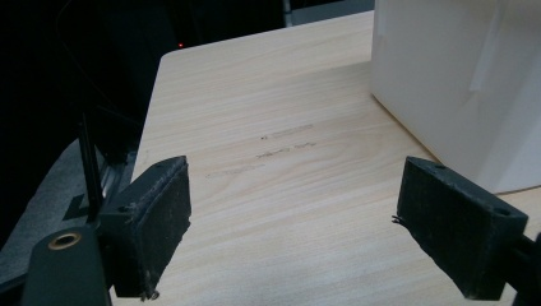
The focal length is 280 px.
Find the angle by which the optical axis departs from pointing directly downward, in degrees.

48 degrees

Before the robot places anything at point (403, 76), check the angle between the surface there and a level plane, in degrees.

88 degrees

